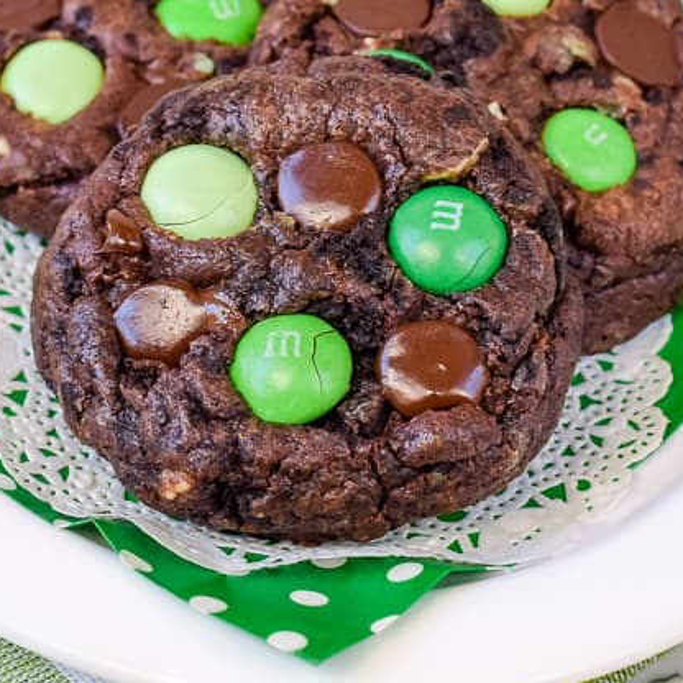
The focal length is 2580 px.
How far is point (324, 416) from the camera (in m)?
0.278
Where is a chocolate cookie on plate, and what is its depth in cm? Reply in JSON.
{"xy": [312, 306], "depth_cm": 28.4}
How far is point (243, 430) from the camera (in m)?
0.276
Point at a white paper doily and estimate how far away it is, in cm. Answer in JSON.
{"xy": [475, 534], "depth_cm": 28.2}
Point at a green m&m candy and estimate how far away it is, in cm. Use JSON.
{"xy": [291, 368], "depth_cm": 27.6}
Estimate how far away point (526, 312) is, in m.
0.284
